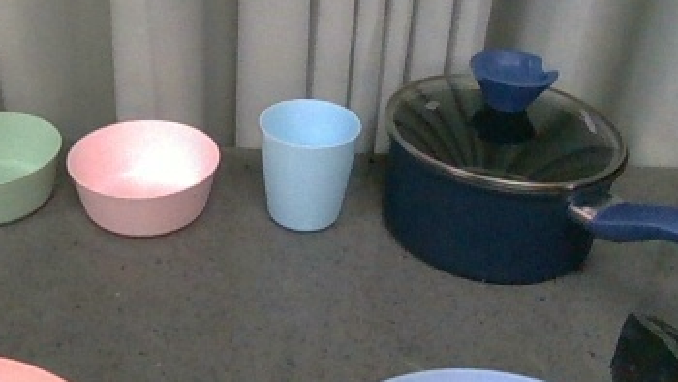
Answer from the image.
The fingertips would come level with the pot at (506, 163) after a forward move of 367 mm.
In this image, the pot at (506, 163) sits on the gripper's right.
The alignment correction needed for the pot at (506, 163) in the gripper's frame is 177 mm to the right and 186 mm down.
